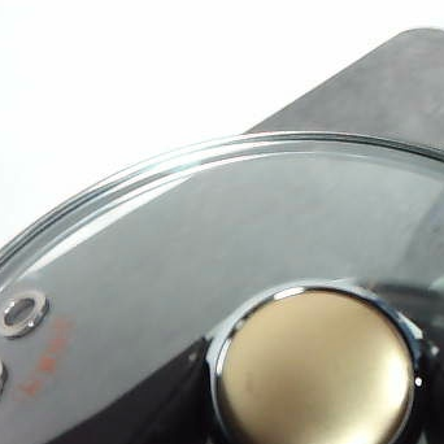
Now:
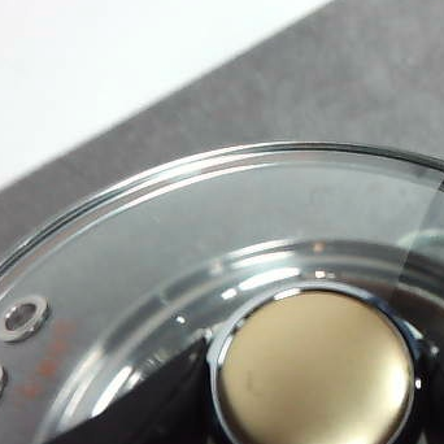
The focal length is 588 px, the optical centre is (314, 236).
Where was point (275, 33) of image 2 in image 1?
[319, 85]
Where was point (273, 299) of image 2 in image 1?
moved
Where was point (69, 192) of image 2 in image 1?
hidden
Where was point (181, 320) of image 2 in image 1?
hidden
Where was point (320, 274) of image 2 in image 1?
hidden
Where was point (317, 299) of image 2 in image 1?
moved
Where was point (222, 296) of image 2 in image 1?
hidden
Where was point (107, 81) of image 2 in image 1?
[174, 135]
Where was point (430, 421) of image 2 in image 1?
on the gripper
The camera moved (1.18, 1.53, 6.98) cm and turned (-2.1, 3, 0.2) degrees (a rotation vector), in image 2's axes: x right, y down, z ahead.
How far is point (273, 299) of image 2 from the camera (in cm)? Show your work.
In image 1: it moved, so can't triangulate
Depth by eye ~ 11.9 cm
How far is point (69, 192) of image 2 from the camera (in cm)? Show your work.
In image 1: hidden, so can't triangulate
Depth by eye ~ 54.7 cm
